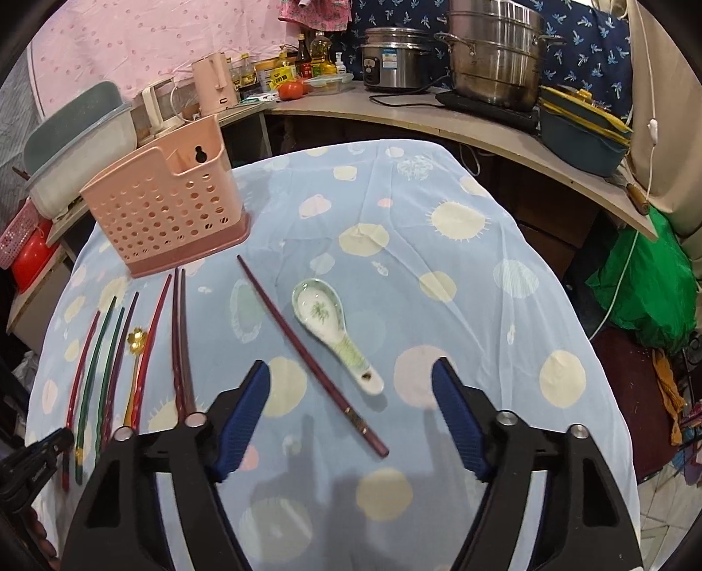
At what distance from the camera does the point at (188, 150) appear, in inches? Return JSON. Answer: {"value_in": 10.0}
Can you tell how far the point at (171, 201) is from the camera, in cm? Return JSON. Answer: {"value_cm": 23.7}
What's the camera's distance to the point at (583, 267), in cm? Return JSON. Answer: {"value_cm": 50.6}
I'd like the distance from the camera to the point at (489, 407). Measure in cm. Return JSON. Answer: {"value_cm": 7.7}
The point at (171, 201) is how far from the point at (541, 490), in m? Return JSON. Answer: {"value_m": 0.406}
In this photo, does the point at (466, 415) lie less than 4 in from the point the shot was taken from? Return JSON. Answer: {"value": true}
